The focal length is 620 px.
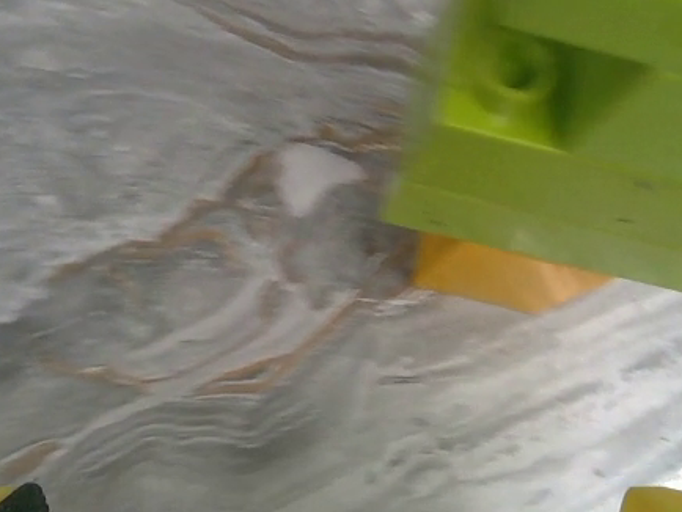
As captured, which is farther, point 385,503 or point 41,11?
point 41,11

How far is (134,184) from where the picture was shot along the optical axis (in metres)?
0.150

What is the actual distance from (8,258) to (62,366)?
0.029 m

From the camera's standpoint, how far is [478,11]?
7.9cm

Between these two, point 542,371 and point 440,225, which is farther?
point 542,371

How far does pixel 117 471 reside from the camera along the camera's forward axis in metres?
0.131

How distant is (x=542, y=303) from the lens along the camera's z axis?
0.145 metres

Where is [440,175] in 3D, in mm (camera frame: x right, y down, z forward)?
(15, -12, 92)

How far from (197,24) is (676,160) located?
0.129 m

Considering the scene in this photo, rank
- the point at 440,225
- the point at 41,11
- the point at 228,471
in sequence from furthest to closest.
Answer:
1. the point at 41,11
2. the point at 228,471
3. the point at 440,225

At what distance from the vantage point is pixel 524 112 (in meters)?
0.079

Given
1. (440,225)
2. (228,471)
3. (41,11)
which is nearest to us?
(440,225)

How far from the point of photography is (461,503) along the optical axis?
0.456 feet

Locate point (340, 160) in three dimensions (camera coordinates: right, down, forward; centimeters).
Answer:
(0.0, -2.4, 15.9)

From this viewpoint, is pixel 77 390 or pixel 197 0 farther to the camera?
pixel 197 0

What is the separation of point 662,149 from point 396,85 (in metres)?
0.102

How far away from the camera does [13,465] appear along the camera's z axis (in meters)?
0.128

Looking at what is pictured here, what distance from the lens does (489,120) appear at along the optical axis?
0.079 m

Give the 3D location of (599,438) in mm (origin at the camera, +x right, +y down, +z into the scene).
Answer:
(62, 44, 148)

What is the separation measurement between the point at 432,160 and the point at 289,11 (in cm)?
10.0

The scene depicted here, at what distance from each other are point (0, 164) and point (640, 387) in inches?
6.53

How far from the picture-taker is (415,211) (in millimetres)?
106

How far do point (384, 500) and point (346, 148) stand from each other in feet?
0.284
